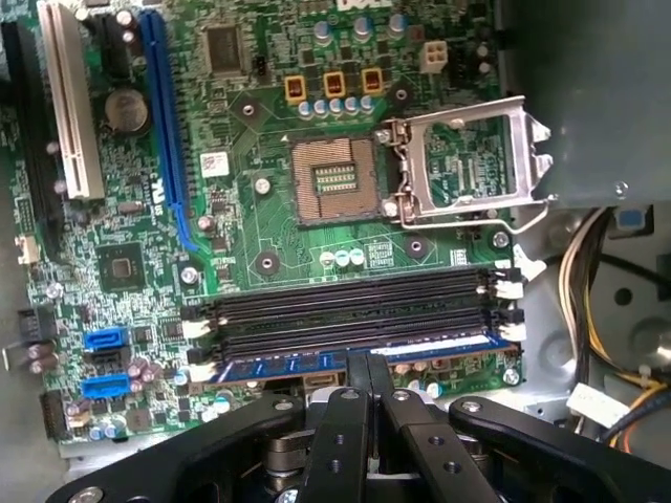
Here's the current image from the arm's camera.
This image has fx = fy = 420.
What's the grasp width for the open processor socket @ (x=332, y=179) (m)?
Looks like 0.039 m.
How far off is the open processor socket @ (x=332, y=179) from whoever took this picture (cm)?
I'd estimate 20.3 cm.
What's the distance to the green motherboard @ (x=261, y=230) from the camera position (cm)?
20.4 cm, roughly.
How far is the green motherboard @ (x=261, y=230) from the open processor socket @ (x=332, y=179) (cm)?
It comes to 4.3 cm.
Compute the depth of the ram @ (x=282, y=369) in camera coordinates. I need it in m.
It's about 0.190 m away.
